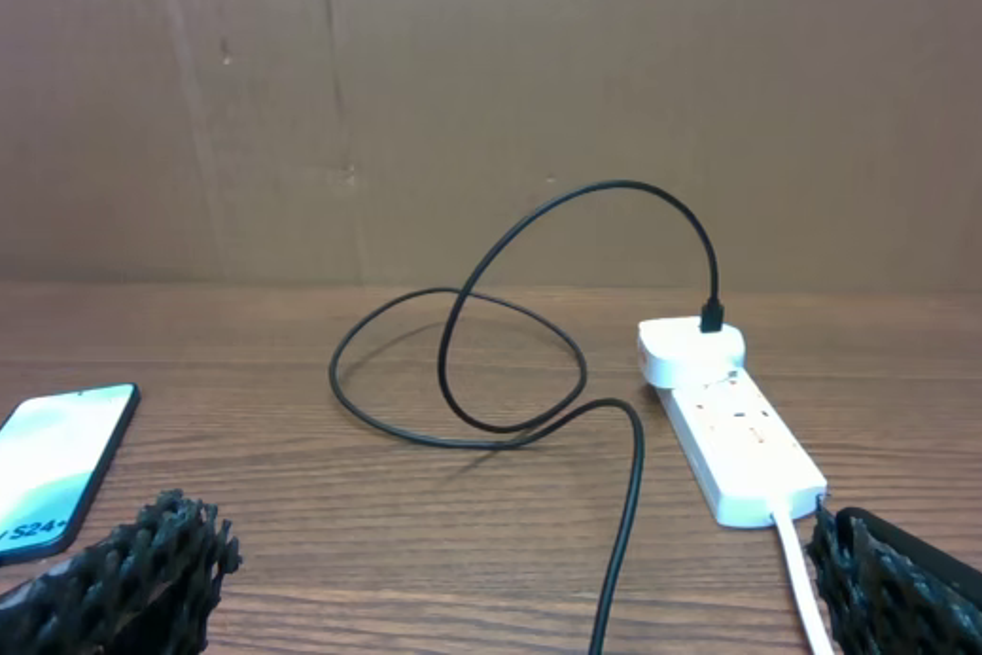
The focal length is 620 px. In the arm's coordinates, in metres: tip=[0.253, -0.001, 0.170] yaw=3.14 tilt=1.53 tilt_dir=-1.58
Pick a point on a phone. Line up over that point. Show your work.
Phone: at (8, 519)
Where the gripper would land: below the picture
Error right in the picture ≈ -0.280 m
Error up in the picture ≈ 0.173 m
Picture right, in the arm's axes = (cos(yaw), sin(yaw)) = (cos(3.14), sin(3.14)) = (-1.000, 0.002)
Picture up, in the arm's axes = (-sin(yaw), cos(yaw)) = (-0.002, -1.000)
Move = error right × picture right + error up × picture up = -0.280 × (-1.000, 0.002) + 0.173 × (-0.002, -1.000) = (0.280, -0.174) m
Target = tip + move = (0.253, -0.001) + (0.280, -0.174) = (0.533, -0.175) m
Distance to move = √(0.280² + (-0.174)²) = 0.330 m
Lined up before moving (within 0.02 m)? 0.330 ≥ 0.02, so no
